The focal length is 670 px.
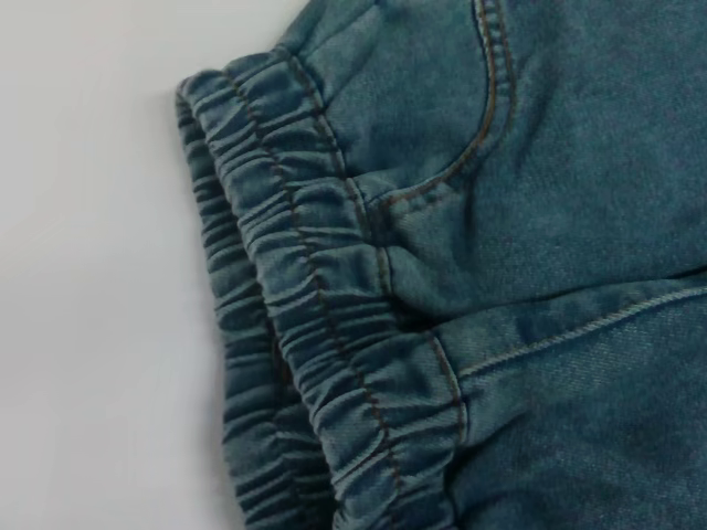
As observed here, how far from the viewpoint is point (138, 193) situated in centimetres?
24.6

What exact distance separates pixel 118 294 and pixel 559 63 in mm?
188

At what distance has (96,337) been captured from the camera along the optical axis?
0.232 metres

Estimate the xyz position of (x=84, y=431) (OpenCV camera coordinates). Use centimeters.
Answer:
(-8.6, 5.4, 22.4)

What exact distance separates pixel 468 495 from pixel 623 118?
153 millimetres

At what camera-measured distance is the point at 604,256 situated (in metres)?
0.237

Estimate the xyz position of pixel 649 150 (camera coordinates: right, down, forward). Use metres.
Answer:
(0.114, -0.045, 0.256)

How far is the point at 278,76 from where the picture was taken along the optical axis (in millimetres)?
246

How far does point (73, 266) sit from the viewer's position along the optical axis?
9.38 inches

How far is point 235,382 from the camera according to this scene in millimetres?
226

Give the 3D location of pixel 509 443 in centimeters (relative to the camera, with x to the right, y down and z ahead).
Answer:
(5.2, 5.6, 21.7)

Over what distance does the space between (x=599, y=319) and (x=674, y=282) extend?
1.18 inches

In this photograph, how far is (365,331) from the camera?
21.9 cm

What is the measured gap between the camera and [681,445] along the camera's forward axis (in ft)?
0.718

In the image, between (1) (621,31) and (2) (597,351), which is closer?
(2) (597,351)

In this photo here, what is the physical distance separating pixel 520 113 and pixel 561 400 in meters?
0.110

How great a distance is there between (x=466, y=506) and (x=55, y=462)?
13.4 cm

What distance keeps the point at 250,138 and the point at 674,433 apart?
0.566ft

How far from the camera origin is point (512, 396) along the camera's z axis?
0.694 ft
